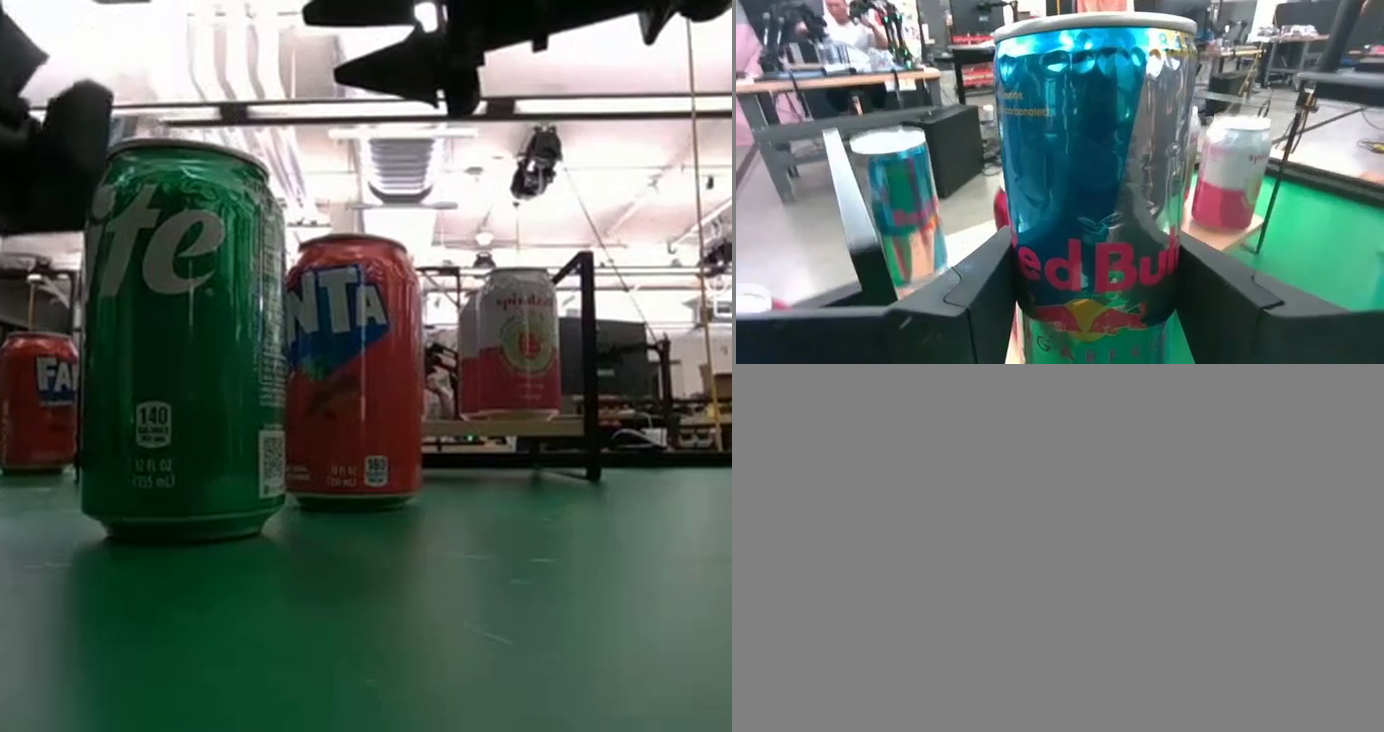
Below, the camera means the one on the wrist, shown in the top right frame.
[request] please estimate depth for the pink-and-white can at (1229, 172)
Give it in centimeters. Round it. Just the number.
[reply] 33
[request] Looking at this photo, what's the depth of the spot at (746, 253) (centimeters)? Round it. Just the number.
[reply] 180
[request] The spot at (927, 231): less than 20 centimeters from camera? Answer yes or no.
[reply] No.
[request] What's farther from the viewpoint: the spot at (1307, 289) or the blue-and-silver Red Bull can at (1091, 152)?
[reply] spot at (1307, 289)
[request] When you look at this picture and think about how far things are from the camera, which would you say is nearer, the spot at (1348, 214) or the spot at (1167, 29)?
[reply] spot at (1167, 29)
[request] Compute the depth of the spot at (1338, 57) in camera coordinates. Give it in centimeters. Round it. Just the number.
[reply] 88
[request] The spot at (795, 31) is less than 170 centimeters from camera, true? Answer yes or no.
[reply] No.
